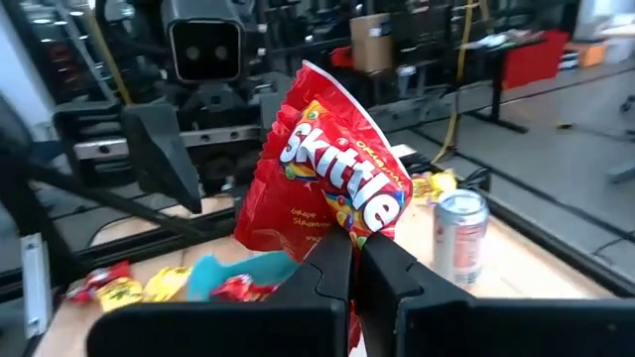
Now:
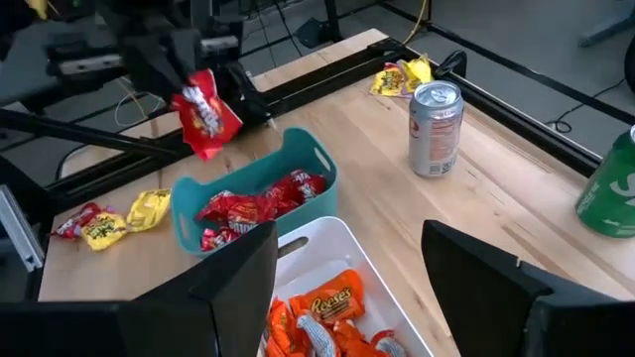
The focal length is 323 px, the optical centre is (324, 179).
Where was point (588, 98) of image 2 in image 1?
[626, 234]
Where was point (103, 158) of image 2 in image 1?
[135, 231]
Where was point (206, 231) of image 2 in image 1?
hidden
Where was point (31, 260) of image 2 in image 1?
[36, 323]
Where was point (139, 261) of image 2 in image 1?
hidden
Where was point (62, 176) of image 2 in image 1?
[92, 244]
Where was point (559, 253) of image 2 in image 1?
out of view
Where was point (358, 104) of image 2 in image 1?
hidden
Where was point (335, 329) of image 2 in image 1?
out of view
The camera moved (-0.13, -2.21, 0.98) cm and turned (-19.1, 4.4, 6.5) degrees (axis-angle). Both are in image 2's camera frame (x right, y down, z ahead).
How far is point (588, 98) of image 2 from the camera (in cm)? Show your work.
Same point in image 1: (626, 234)
Lens distortion: small
With the camera's turn undone = (626, 234) rotated by (19.1, -4.4, -6.5) degrees = (585, 94)
Disparity in y = 94 - 98 = -4 px, too small to triangulate
Estimated depth ≈ 163.0 cm
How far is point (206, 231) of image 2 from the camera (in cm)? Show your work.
Same point in image 1: hidden, so can't triangulate
Estimated depth ≈ 42.4 cm
